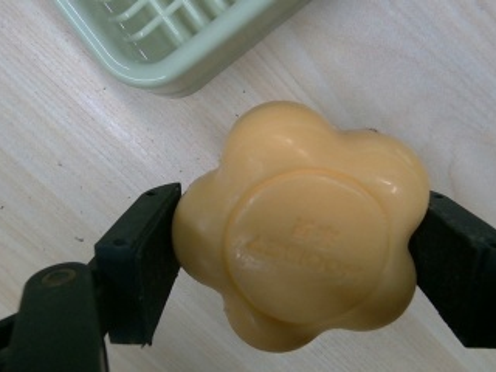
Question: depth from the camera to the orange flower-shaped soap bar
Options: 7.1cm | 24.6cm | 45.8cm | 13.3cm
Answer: 7.1cm

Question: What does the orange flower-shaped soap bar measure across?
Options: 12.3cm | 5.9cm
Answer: 5.9cm

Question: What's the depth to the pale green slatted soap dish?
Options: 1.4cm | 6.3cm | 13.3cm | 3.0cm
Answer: 13.3cm

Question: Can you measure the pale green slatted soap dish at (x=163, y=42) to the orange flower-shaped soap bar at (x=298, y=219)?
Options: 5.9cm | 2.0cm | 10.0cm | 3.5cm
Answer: 10.0cm

